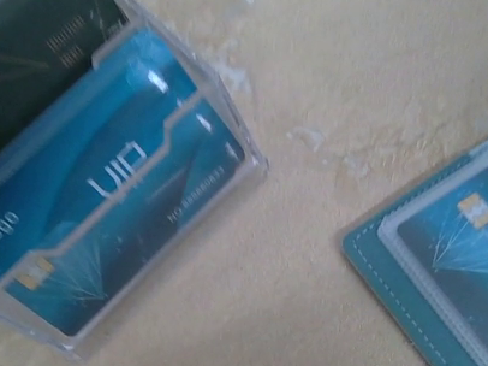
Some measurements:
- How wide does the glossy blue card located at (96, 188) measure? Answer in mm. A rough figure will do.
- 60 mm
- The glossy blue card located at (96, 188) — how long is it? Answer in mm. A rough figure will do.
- 88 mm
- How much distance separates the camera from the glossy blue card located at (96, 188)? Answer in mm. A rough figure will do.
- 154 mm
